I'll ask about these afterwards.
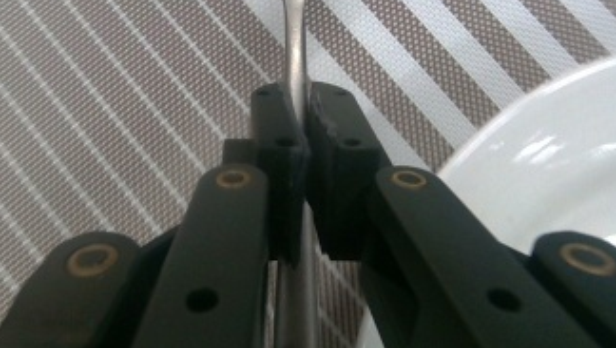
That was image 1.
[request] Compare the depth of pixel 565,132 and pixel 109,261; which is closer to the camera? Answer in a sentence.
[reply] The nearer to the camera, of pixel 565,132 and pixel 109,261, is pixel 109,261.
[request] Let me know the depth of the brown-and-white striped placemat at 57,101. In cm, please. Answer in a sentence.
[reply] Looking through the camera, the brown-and-white striped placemat at 57,101 is about 13.6 centimetres away.
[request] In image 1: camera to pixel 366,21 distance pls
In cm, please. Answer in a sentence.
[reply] The estimated depth of pixel 366,21 from the camera is 14.9 centimetres.
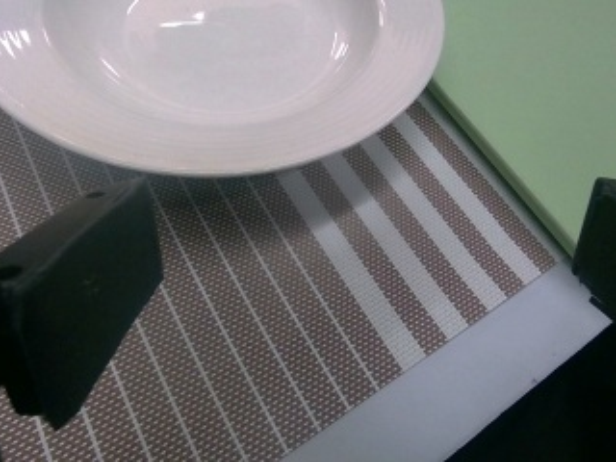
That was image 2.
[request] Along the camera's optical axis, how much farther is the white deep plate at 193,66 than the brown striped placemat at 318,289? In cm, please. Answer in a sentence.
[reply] Subtracting the depth of the brown striped placemat at 318,289 from that of the white deep plate at 193,66 gives 3.9 centimetres.
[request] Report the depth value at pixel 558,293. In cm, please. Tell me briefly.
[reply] The scene depth at pixel 558,293 is 17.4 centimetres.
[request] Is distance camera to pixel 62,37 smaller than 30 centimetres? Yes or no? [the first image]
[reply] yes
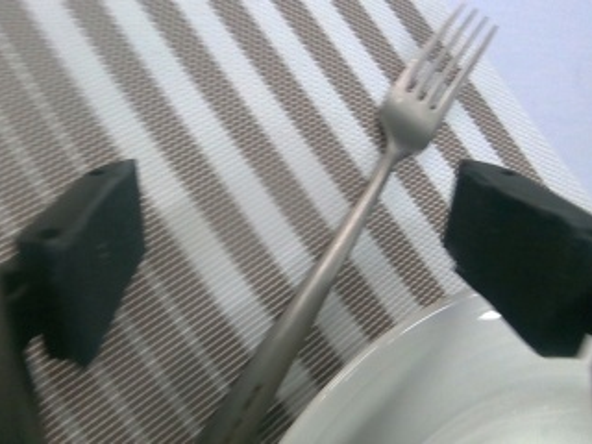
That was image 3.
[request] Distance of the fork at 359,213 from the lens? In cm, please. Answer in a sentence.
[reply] Along the camera's viewing axis, the fork at 359,213 is 13.9 centimetres out.
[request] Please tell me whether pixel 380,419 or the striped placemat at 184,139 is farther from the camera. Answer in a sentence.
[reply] Between pixel 380,419 and the striped placemat at 184,139, the more distant from the lens is the striped placemat at 184,139.
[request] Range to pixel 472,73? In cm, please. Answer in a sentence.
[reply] The estimated depth of pixel 472,73 from the camera is 17.3 centimetres.
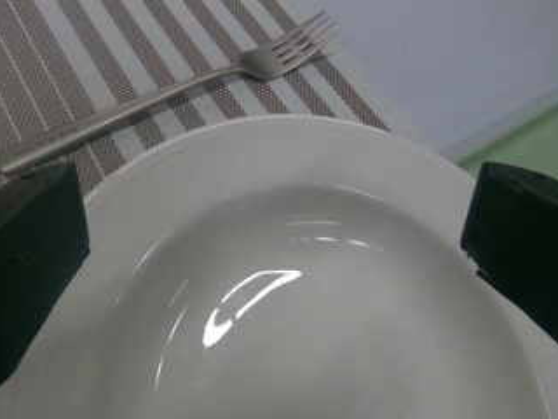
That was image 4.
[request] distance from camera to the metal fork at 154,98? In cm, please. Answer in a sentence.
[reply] From the lens, the metal fork at 154,98 is about 18.6 centimetres away.
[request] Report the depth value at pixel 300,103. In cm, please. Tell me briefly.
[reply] The range from the camera to pixel 300,103 is 21.1 centimetres.
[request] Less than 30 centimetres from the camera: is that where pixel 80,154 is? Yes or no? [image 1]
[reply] yes
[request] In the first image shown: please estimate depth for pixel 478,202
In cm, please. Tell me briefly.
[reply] Pixel 478,202 has a depth from the camera of 12.0 centimetres.
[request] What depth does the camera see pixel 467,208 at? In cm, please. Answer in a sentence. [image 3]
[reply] Seen from the camera, pixel 467,208 lies at a depth of 9.7 centimetres.
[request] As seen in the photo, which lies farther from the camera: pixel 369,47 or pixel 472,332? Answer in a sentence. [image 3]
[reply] Between pixel 472,332 and pixel 369,47, the one that lies farther from the camera is pixel 369,47.
